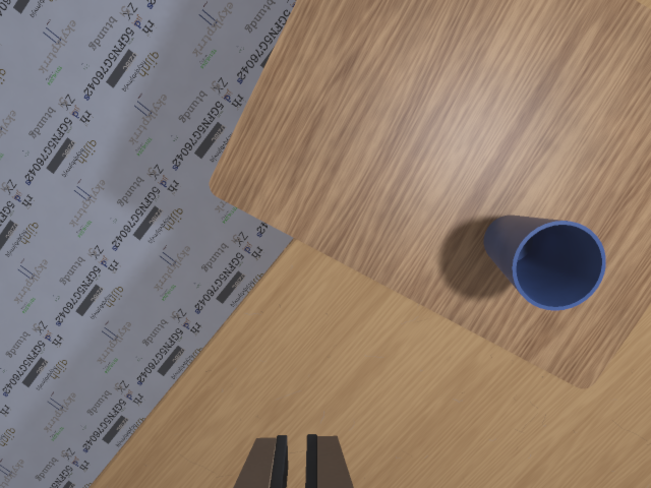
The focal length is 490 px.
how far is the surface at (388, 192) off the gripper centerline, left or right?
=> right: 2.9 in
From the jaws, how far left or right is the cup at (547, 259)?
=> right: 8.5 in
Which way should I jog the tool to line it up with the surface at (467, 309), left or right?
=> right
What is the current distance between the fingertips and the surface at (310, 205)?
=> 15.1 in
From the camera, how far is the cup at (547, 259)?
=> 17.6 in
With 32 in more along my pointing direction, would I still be short of the surface at (388, 192)?
=> no
